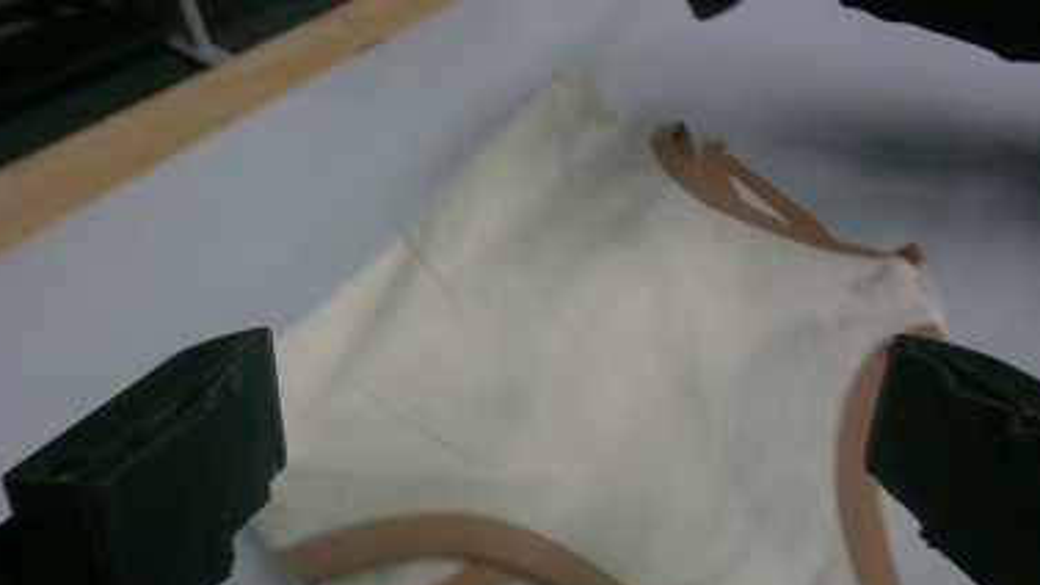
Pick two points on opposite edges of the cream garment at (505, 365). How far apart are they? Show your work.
True span ≈ 21.1 cm
Edge pixels: (300, 323), (840, 435)
Apparent span = √((840 - 300)² + (435 - 323)²) = 551 px
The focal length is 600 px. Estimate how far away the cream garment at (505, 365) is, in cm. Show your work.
Depth = focal length × true span / apparent span = 600 × 21.1 / 551 = 23.0 cm
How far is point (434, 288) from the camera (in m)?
0.26
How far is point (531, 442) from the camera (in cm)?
21.1
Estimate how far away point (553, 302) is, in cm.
25.5
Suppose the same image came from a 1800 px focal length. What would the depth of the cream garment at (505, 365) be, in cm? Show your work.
Depth = focal length × true span / apparent span = 1800 × 21.1 / 551 = 68.9 cm
